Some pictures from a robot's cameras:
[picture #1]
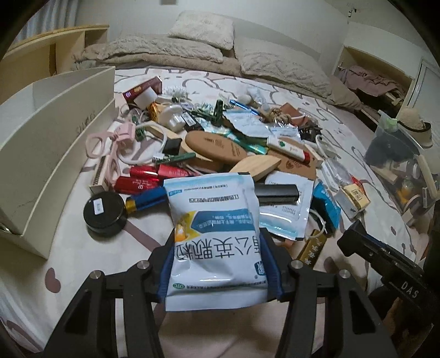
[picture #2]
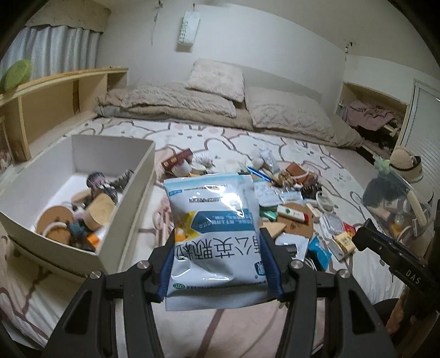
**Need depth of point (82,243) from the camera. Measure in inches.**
7.7

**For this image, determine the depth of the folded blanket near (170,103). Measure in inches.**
32.2

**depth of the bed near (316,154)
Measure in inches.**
32.0

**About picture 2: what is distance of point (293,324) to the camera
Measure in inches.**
1.6

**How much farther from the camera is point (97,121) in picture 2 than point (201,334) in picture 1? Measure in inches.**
22.7

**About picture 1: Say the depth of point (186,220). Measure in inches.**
4.0

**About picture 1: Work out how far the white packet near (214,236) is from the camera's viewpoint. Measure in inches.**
3.6

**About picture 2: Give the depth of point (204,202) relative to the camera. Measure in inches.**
4.2

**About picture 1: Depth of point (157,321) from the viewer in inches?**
3.9

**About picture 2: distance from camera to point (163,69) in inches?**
40.0

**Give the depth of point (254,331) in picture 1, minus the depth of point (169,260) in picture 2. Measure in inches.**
0.8

